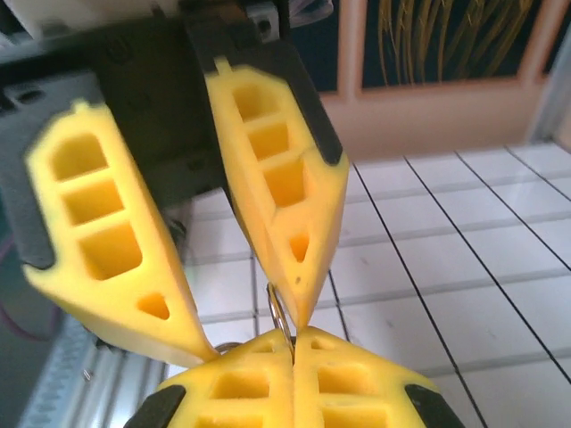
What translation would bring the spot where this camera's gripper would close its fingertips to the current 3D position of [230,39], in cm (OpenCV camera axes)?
(-1.7, -8.3, 0.2)

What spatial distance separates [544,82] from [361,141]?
0.371m

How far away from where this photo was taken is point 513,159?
650mm

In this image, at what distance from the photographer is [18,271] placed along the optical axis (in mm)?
505

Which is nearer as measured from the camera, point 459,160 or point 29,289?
point 29,289

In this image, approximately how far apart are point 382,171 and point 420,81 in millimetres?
188

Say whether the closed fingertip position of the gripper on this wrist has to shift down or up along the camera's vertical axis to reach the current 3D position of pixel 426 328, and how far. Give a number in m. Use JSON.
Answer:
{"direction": "down", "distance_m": 0.090}

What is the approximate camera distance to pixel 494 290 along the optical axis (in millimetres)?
425

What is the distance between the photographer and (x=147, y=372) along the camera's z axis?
37.4cm

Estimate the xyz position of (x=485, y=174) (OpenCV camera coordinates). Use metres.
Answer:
(0.354, -0.077, 0.617)

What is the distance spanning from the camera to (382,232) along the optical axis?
519 millimetres

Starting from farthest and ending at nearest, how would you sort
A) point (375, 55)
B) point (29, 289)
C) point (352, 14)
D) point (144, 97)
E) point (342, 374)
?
point (375, 55)
point (352, 14)
point (29, 289)
point (144, 97)
point (342, 374)

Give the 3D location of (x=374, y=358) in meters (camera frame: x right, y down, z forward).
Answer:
(0.018, 0.029, 0.072)

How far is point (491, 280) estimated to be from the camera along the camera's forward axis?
0.438 meters

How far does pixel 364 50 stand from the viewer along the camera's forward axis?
61.6cm

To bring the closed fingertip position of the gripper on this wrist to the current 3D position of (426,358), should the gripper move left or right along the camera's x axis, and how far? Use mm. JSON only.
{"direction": "right", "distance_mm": 145}

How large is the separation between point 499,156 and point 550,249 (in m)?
0.249

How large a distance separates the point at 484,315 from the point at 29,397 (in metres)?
0.501

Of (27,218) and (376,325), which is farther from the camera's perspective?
(376,325)

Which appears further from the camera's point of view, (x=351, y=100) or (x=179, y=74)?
(x=351, y=100)

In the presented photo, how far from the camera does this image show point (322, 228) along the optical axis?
0.079 meters

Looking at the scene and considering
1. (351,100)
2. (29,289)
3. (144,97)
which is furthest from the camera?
(351,100)

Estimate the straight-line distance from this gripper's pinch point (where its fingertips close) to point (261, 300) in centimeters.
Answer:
35.4

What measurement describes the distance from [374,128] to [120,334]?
696 mm

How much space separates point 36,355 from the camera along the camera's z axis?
1.307 feet

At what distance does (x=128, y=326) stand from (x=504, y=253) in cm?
51.9

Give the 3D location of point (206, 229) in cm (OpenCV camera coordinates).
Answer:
(-12.3, 1.9, 55.2)
